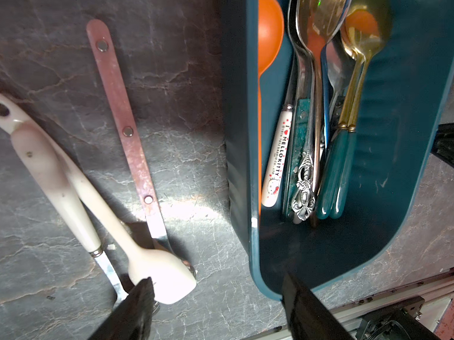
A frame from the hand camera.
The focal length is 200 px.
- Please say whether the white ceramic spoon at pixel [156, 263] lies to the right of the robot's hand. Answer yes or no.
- no
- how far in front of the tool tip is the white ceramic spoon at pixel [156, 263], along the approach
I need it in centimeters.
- around 4 cm
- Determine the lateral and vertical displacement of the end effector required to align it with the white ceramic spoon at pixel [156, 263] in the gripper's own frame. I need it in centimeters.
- left by 5 cm and down by 3 cm
